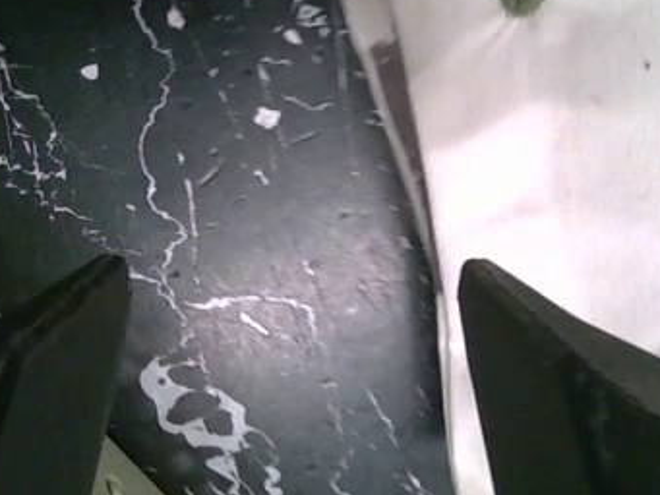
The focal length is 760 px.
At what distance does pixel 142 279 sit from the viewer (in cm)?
22.3

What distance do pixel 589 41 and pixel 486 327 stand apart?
9.5cm

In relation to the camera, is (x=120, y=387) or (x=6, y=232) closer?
(x=6, y=232)

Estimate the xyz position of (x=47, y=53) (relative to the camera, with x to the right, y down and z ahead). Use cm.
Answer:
(-7.4, -5.1, 19.2)

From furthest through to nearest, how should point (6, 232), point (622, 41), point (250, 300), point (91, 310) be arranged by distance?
point (250, 300) → point (6, 232) → point (622, 41) → point (91, 310)

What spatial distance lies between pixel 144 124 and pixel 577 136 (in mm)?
116

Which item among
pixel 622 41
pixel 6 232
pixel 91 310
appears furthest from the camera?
pixel 6 232

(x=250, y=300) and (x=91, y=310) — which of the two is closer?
(x=91, y=310)

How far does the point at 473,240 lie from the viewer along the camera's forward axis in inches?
8.47

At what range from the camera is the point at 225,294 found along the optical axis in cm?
22.9

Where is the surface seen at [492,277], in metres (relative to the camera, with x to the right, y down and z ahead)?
(0.028, 0.005, 0.133)

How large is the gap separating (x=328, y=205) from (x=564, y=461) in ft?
0.439

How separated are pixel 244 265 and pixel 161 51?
6.7 centimetres

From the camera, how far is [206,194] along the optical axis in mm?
215

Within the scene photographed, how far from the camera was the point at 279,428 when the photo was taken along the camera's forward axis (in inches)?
9.96

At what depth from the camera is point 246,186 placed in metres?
0.216

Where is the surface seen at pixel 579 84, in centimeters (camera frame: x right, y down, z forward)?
(6.4, -4.2, 19.5)

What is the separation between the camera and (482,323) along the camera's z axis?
0.136 m

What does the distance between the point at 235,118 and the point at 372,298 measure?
0.071 meters

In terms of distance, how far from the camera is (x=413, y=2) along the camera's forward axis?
191mm

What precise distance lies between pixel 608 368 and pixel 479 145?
0.120 m

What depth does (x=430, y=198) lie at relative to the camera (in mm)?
212

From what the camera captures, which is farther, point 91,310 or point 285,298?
point 285,298
